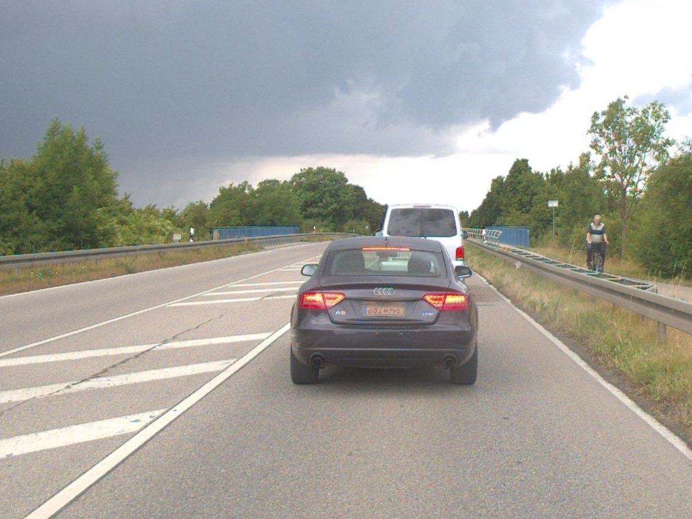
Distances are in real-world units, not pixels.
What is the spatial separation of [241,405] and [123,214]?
40595 mm

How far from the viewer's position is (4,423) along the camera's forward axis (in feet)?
25.8

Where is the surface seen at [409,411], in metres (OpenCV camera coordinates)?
(0.54, 1.22, 8.36)

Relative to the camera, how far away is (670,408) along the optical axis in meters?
8.05

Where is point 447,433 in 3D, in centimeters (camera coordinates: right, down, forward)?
(77, 125, 748)

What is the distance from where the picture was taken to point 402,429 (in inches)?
327

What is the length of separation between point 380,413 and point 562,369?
3191 mm

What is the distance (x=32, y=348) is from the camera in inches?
495

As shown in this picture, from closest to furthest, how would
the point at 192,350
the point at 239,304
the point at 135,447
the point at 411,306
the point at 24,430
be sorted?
the point at 135,447
the point at 24,430
the point at 411,306
the point at 192,350
the point at 239,304

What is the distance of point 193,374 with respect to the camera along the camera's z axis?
10.4m

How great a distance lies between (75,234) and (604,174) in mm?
20654

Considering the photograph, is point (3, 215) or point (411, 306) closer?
point (411, 306)

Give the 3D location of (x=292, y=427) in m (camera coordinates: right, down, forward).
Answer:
(-0.40, 1.23, 7.71)

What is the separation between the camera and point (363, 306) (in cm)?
881

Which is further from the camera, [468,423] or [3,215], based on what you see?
[3,215]

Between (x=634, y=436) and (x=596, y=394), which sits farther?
(x=596, y=394)

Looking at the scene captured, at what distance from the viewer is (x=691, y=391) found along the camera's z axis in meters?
8.32

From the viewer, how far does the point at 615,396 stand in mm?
8778

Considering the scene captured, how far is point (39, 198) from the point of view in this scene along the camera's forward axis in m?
37.8

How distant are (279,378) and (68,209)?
2975 cm

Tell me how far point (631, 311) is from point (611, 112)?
24.6 metres

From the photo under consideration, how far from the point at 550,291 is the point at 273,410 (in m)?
12.1

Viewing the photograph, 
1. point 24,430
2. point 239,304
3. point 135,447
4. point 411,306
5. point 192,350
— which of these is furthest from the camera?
point 239,304
